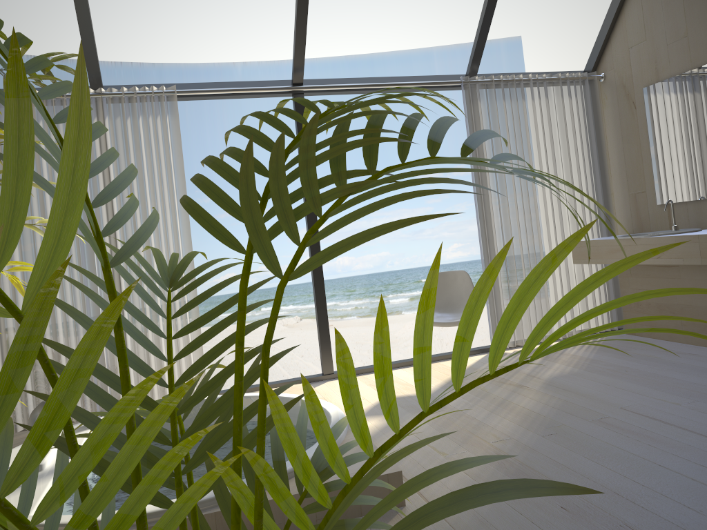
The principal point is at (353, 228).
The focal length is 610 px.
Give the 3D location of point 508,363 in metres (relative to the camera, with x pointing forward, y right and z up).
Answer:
(4.22, 1.07, -0.93)

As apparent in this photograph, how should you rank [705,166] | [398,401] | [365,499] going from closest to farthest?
[365,499]
[398,401]
[705,166]

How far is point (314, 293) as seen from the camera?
4349 millimetres

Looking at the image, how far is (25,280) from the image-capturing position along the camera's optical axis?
372 centimetres

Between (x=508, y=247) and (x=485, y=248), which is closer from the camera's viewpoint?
(x=508, y=247)

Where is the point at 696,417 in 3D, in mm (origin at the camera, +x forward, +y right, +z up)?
(2728, 1533, -846)

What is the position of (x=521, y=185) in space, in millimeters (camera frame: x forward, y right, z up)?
(4735, 1302, 334)

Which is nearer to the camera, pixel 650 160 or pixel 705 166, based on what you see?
pixel 705 166

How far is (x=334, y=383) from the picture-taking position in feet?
13.8

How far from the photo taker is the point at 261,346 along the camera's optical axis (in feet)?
2.44

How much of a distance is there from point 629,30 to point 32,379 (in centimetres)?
481

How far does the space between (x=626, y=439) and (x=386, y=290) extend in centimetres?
1233

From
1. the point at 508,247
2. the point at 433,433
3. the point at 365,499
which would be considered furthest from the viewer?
the point at 433,433

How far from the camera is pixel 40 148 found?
524 millimetres

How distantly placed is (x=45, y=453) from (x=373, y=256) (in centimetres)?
1450

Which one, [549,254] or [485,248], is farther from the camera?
[485,248]

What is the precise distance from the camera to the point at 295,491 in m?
2.08

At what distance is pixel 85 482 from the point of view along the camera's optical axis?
50 cm

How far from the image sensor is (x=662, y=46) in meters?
4.33

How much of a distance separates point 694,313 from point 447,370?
5.59 ft

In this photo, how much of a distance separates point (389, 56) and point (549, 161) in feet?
35.7

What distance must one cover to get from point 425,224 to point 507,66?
4.35 m

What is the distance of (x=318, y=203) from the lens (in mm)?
609
